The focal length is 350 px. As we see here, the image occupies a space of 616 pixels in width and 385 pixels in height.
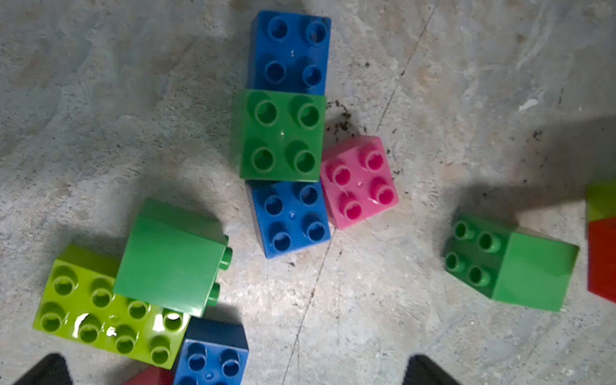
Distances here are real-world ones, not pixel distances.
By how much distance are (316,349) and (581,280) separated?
6.55 inches

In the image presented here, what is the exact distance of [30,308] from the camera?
0.494ft

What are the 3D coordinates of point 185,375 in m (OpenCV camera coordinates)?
(-0.058, 0.080, 0.163)

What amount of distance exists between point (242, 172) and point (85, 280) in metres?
0.082

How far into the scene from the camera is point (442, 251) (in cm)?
21.9

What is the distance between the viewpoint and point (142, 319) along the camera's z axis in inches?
5.77

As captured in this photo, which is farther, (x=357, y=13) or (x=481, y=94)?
(x=481, y=94)

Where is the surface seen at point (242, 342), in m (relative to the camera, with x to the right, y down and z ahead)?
(-0.033, 0.068, 0.174)

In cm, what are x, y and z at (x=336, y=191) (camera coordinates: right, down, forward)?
(1.1, -0.1, 16.9)

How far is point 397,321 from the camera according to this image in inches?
8.64

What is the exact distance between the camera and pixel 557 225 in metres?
0.240

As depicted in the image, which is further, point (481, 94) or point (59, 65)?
point (481, 94)

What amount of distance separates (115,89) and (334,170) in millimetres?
105

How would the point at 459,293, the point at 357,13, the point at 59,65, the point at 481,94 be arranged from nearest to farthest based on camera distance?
the point at 59,65 < the point at 357,13 < the point at 481,94 < the point at 459,293

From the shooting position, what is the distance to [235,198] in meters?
0.173

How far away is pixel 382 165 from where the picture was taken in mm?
169

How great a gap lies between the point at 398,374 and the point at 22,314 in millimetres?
205

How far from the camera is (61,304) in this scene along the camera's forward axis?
13.7 cm

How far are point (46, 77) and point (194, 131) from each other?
0.228ft

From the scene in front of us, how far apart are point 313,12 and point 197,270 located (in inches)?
4.87

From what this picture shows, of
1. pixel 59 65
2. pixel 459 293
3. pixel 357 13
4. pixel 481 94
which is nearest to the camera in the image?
pixel 59 65

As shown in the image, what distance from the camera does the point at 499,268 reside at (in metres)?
0.191
